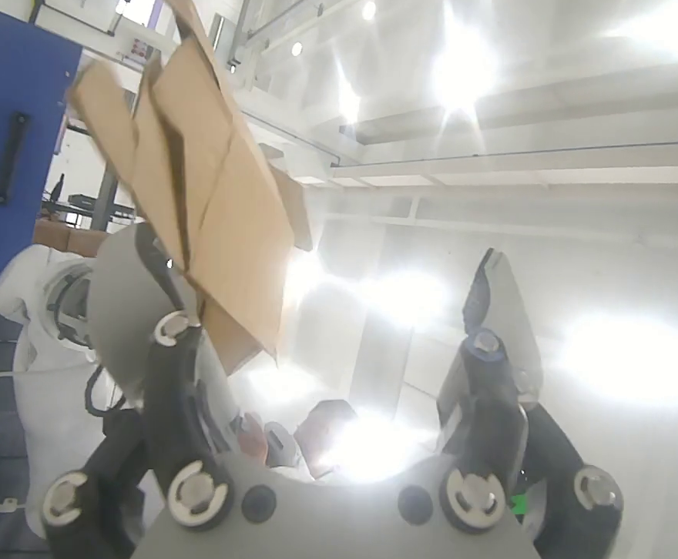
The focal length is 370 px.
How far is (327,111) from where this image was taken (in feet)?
19.190

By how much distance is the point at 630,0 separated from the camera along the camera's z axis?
3.100 meters

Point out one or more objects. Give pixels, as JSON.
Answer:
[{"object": "carton", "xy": [211, 182]}]

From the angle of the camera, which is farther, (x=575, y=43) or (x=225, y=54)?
(x=225, y=54)

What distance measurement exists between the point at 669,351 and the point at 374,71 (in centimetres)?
497.9

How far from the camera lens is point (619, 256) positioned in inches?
162.00

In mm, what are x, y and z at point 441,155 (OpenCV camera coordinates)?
(1461, -1750, 5085)

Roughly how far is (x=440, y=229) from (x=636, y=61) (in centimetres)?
293.6

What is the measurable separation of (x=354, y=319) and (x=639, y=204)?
403.2 centimetres

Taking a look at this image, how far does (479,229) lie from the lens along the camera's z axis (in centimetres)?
508.1

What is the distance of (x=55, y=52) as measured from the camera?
510 millimetres

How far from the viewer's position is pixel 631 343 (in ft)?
13.034

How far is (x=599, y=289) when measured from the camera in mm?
4212

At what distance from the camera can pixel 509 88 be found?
416.5cm

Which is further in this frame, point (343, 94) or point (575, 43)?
point (343, 94)

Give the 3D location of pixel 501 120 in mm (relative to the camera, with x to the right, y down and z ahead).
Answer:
(2102, -2052, 4559)

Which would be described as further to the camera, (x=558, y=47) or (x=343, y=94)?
(x=343, y=94)

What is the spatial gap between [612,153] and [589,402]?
9.009 ft
